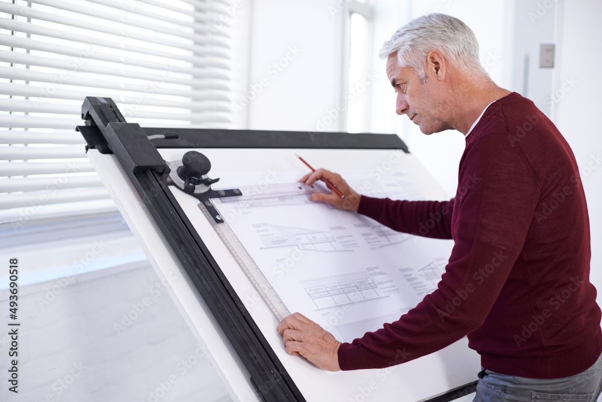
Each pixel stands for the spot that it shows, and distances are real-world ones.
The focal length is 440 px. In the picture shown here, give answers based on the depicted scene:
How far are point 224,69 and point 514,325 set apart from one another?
5.20ft

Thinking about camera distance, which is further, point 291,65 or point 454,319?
point 291,65

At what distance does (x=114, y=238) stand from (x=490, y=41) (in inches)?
79.3

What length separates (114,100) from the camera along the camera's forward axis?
1.57m

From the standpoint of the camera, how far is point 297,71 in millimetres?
2172

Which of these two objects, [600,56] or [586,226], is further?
[600,56]

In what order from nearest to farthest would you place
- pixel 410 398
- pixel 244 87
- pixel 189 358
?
1. pixel 410 398
2. pixel 189 358
3. pixel 244 87

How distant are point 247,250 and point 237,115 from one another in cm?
122

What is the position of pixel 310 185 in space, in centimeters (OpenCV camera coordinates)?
(3, -4, 124)

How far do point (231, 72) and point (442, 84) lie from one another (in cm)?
133

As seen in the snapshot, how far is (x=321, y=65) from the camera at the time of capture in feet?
7.36

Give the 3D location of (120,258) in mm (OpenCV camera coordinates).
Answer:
(-614, 194, 1492)

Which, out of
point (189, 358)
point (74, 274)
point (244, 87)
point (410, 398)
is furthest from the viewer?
point (244, 87)

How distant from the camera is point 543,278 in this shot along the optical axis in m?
0.80

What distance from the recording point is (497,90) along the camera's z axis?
0.88 metres

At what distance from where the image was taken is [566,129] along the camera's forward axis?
2156mm

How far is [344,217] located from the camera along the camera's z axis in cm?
121

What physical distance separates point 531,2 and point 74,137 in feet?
7.01

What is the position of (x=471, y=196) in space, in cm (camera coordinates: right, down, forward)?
(29, -1, 74)

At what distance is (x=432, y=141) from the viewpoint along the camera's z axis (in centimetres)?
254

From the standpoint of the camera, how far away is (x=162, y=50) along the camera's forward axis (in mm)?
1748

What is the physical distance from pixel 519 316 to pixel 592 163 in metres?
1.70

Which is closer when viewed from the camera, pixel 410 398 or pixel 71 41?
pixel 410 398
